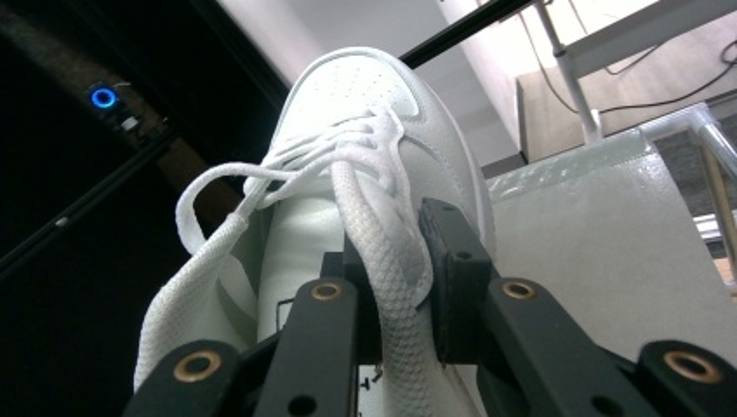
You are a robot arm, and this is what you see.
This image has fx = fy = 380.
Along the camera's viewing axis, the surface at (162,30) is 46.4 inches out.
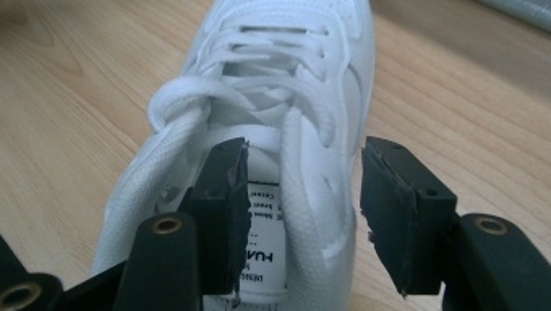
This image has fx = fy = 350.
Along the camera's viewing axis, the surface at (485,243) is 2.5 inches out.
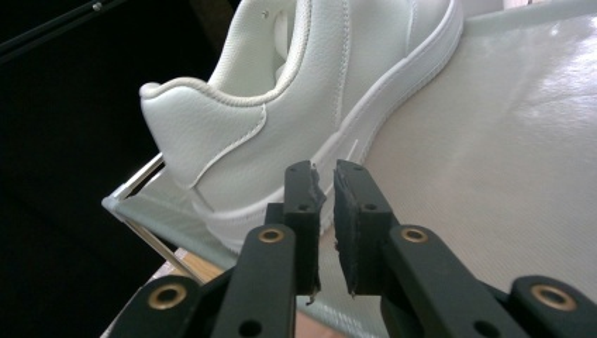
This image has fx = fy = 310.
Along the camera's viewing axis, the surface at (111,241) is 43.2 inches out.
